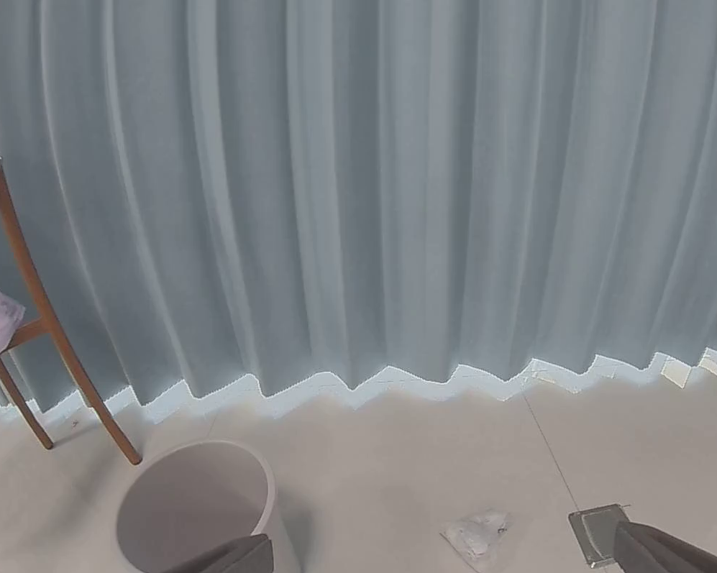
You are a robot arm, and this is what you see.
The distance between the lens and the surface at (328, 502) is 61.8 centimetres.
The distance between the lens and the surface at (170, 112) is 71.6 centimetres.
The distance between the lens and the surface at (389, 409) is 83.2 centimetres.
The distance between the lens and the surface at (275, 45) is 67.5 centimetres.
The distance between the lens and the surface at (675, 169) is 60.5 centimetres.
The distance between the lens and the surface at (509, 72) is 62.2 centimetres.
